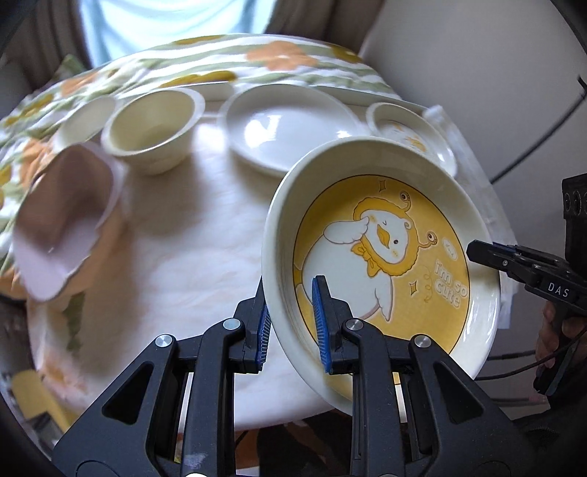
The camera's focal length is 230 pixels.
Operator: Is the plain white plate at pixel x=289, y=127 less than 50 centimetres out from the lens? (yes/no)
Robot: yes
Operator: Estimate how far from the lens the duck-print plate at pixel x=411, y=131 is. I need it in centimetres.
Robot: It's about 37.4 centimetres away.
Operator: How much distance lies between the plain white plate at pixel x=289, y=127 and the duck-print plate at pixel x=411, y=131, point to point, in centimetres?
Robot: approx 25.1 centimetres
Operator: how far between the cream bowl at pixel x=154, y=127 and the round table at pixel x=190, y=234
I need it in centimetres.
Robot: ~16.4 centimetres
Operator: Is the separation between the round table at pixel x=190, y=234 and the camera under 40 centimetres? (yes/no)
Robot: yes
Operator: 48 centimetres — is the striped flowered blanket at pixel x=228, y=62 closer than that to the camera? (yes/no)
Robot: no
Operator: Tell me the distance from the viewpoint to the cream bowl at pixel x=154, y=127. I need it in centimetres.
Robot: Its depth is about 23.7 centimetres.
